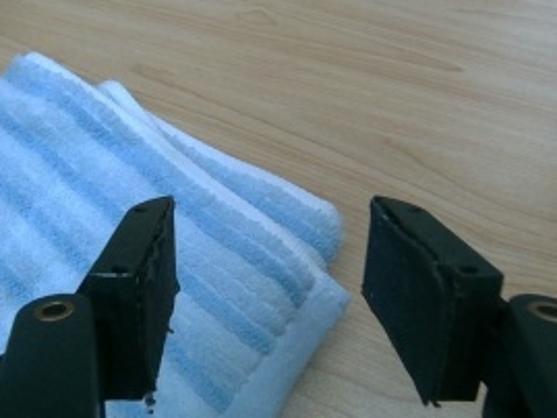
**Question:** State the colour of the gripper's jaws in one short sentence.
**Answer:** The gripper's jaws are black.

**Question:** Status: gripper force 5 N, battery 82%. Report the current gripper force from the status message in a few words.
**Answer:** 5 N

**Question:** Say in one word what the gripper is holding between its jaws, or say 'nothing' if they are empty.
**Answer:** Nothing

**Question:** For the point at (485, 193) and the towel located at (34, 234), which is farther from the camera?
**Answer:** the point at (485, 193)

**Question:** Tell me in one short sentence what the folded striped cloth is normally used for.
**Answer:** It is normally used for drying things, such as hands or dishes.

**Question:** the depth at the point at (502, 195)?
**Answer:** approximately 0.181 m

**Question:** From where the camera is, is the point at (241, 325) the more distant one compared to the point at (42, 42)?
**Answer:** no

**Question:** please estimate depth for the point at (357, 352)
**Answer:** approximately 0.143 m

